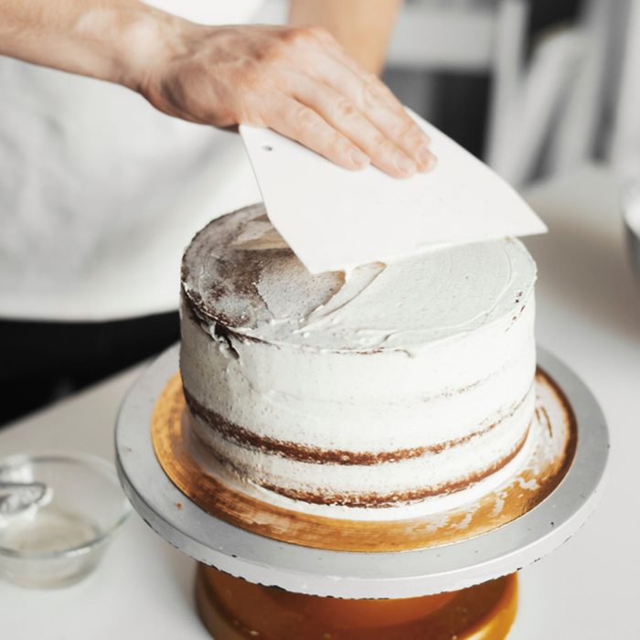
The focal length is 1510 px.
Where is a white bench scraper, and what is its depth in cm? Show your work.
Position in the image: (379, 204)
Opposite edges: (261, 193), (541, 220)
Size in the image = sqrt((541 - 261)^2 + (220 - 193)^2) = 281 px
True size ≈ 17.0 cm
Depth = focal length * true size / size in the image = 1510 * 17.0 / 281 = 91.4 cm
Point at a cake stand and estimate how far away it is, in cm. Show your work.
Position in the image: (357, 565)
Opposite edges: (133, 506), (583, 517)
Size in the image = sqrt((583 - 133)^2 + (517 - 506)^2) = 450 px
True size ≈ 26.1 cm
Depth = focal length * true size / size in the image = 1510 * 26.1 / 450 = 87.6 cm
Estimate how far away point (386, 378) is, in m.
0.851
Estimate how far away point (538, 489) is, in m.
0.920
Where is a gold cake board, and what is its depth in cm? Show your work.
Position in the image: (370, 532)
Opposite edges: (180, 488), (557, 485)
Size in the image = sqrt((557 - 180)^2 + (488 - 485)^2) = 377 px
True size ≈ 22.8 cm
Depth = focal length * true size / size in the image = 1510 * 22.8 / 377 = 91.3 cm
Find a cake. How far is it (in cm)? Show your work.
Position in the image: (356, 372)
Opposite edges: (180, 347), (534, 394)
Size in the image = sqrt((534 - 180)^2 + (394 - 347)^2) = 357 px
True size ≈ 21.0 cm
Depth = focal length * true size / size in the image = 1510 * 21.0 / 357 = 88.8 cm
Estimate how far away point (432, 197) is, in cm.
92.8
